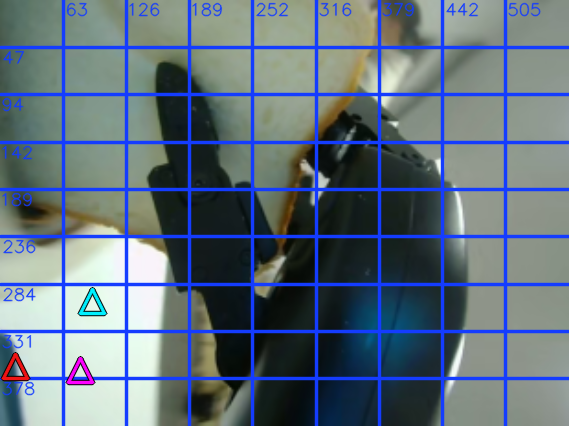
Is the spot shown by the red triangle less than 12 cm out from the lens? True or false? false
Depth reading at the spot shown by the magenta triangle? 31.8 cm
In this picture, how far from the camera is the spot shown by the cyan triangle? 32.8 cm
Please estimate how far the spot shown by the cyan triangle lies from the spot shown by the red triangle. 10.1 cm
